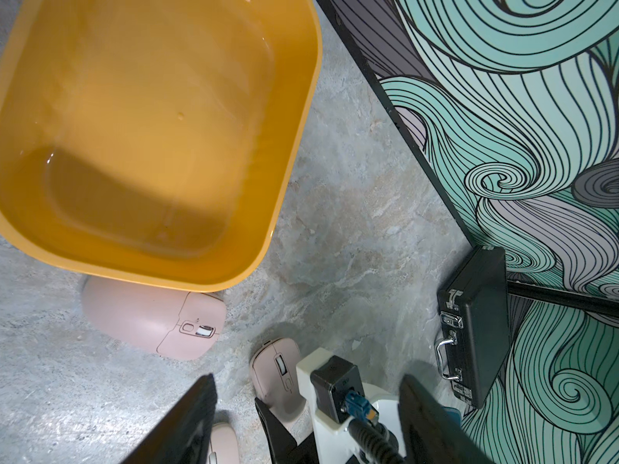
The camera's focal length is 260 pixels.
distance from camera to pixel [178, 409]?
7.5 centimetres or so.

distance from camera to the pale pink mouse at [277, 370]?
28.6 centimetres or so.

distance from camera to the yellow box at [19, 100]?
13.2 centimetres or so.

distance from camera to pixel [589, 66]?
29.0 centimetres or so.

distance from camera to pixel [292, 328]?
31.8 centimetres or so.

